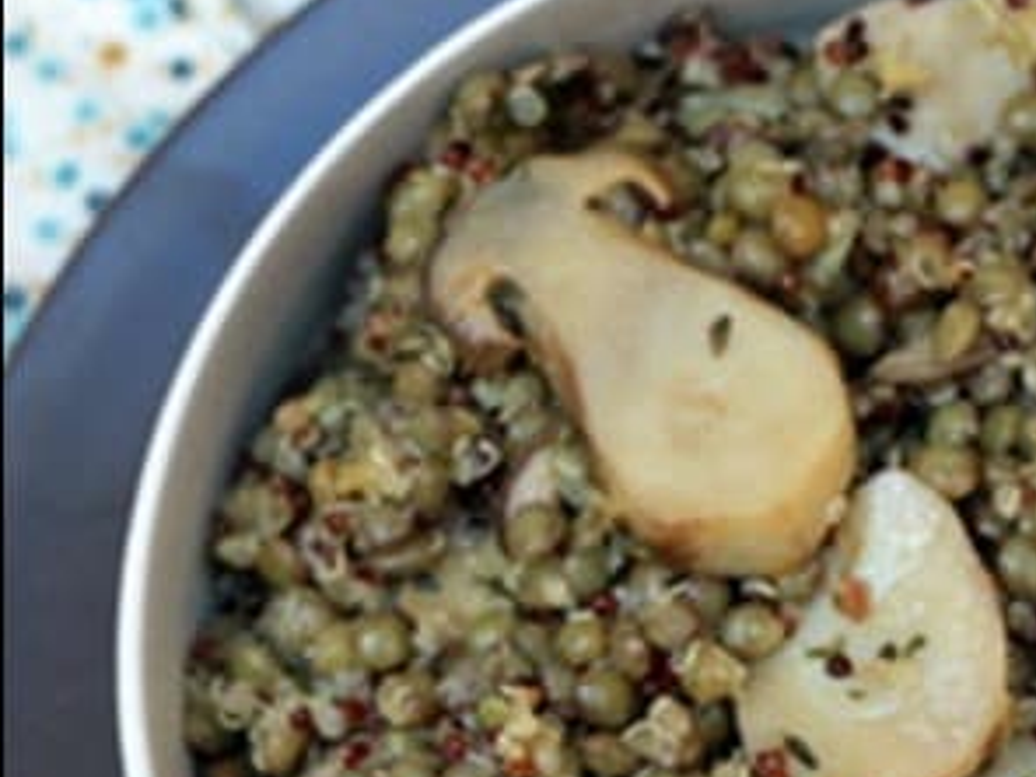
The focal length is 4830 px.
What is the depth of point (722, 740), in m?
0.45
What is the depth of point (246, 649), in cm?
46.5
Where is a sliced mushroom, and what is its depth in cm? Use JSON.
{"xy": [659, 365], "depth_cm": 44.9}
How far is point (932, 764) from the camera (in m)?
0.44
